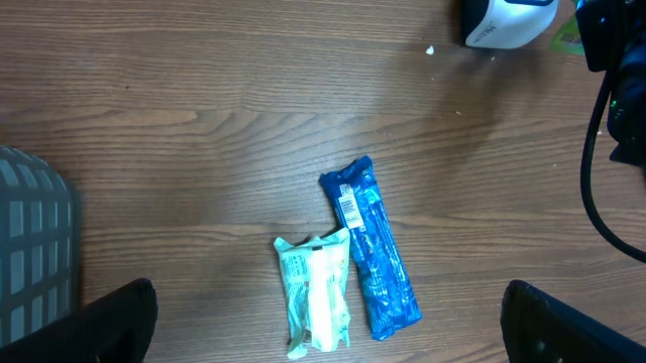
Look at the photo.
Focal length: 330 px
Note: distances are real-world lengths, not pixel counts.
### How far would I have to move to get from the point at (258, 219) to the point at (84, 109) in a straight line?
around 209 mm

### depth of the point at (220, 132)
around 354 mm

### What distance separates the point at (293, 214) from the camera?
around 366 mm

